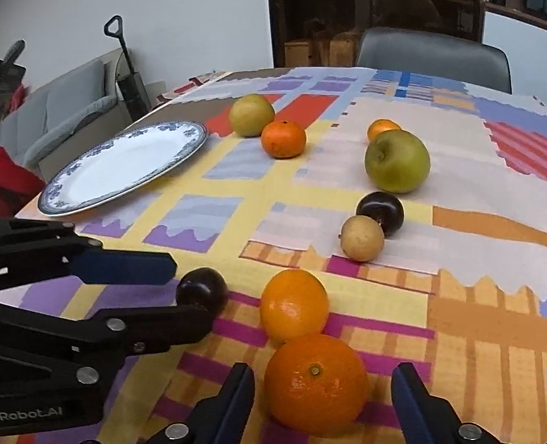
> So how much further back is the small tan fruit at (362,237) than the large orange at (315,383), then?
73 millimetres
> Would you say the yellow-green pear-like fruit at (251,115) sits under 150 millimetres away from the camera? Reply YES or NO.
NO
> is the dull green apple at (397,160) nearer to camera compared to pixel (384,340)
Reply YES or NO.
NO
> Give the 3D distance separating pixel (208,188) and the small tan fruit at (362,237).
152 millimetres
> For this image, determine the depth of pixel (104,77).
1891 millimetres
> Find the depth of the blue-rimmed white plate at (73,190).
330 millimetres
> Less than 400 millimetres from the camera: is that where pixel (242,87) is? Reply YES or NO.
NO
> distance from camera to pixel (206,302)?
153 millimetres
